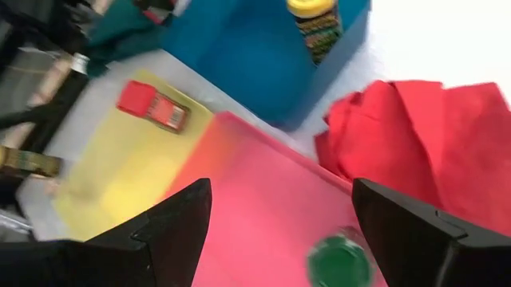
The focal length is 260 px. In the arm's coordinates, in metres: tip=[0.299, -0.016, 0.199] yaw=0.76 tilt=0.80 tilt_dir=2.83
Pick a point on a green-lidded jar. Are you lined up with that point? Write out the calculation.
Green-lidded jar: at (339, 260)
Going straight down, the gripper lands at: (351, 214)
Offset right in the picture ≈ 0.003 m
Offset up in the picture ≈ -0.036 m
Picture right, in the arm's axes = (cos(yaw), sin(yaw)) = (cos(0.76), sin(0.76)) = (0.725, 0.689)
Picture up, in the arm's axes = (-sin(yaw), cos(yaw)) = (-0.689, 0.725)
Move = offset right × picture right + offset up × picture up = 0.003 × (0.725, 0.689) + (-0.036) × (-0.689, 0.725) = (0.027, -0.024) m
Target = tip + move = (0.299, -0.016) + (0.027, -0.024) = (0.326, -0.040) m
Distance to move = √(0.027² + (-0.024)²) = 0.036 m
Lined up (within 0.02 m)? 0.036 ≥ 0.02, so no
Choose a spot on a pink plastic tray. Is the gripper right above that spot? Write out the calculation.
Pink plastic tray: at (283, 202)
Going straight down, the gripper lands at: (351, 214)
Offset right in the picture ≈ -0.078 m
Offset up in the picture ≈ 0.017 m
Picture right, in the arm's axes = (cos(yaw), sin(yaw)) = (cos(0.76), sin(0.76)) = (0.725, 0.689)
Picture up, in the arm's axes = (-sin(yaw), cos(yaw)) = (-0.689, 0.725)
Move = offset right × picture right + offset up × picture up = -0.078 × (0.725, 0.689) + 0.017 × (-0.689, 0.725) = (-0.068, -0.041) m
Target = tip + move = (0.299, -0.016) + (-0.068, -0.041) = (0.231, -0.057) m
Distance to move = √((-0.068)² + (-0.041)²) = 0.079 m
Lined up (within 0.02 m)? 0.079 ≥ 0.02, so no
